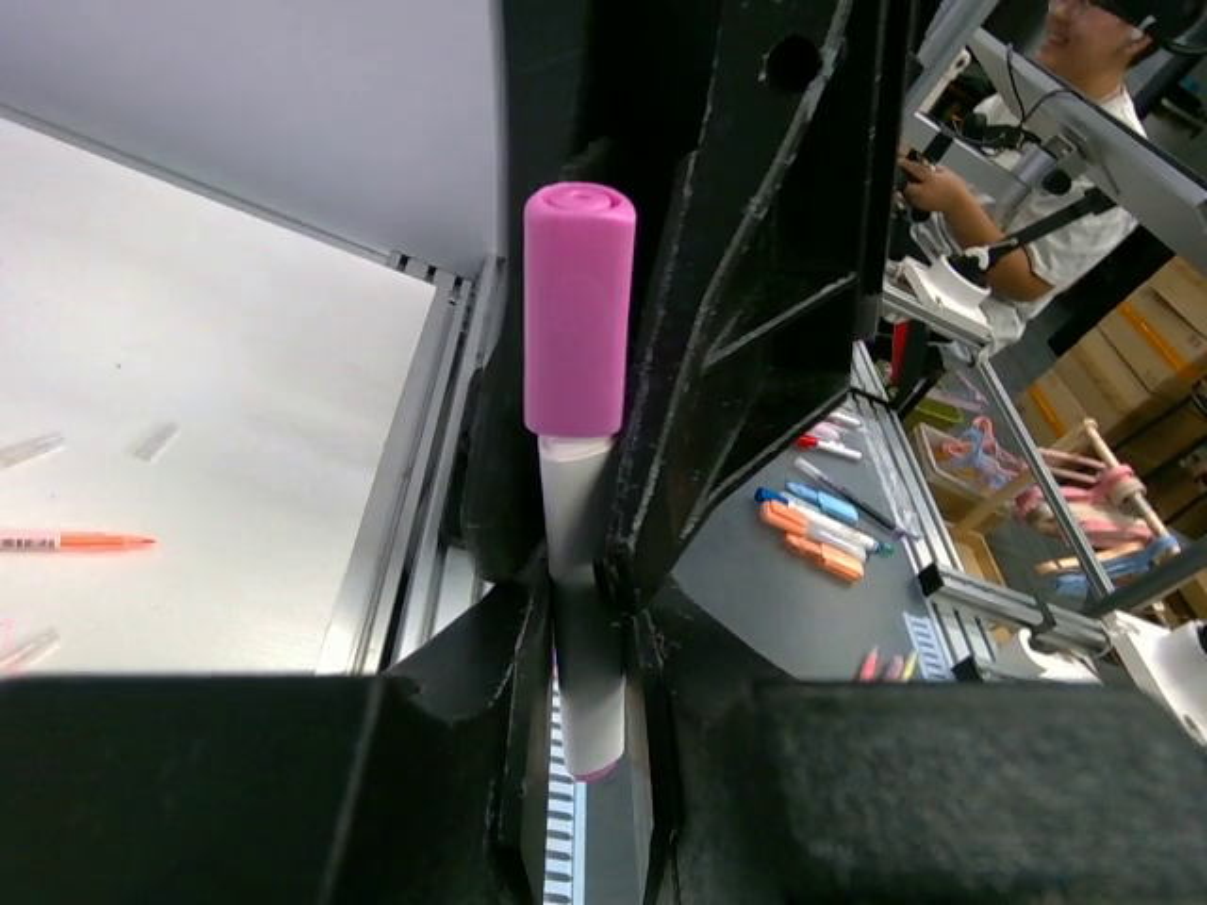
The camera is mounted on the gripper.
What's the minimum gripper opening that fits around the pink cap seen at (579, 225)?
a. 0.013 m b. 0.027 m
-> a
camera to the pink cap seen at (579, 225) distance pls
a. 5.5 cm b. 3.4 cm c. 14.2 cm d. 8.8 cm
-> d
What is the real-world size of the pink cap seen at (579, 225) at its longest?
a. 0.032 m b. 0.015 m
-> a
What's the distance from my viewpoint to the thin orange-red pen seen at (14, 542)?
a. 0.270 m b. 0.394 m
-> b
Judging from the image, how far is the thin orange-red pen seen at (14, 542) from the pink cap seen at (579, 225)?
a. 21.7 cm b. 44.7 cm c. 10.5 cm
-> b
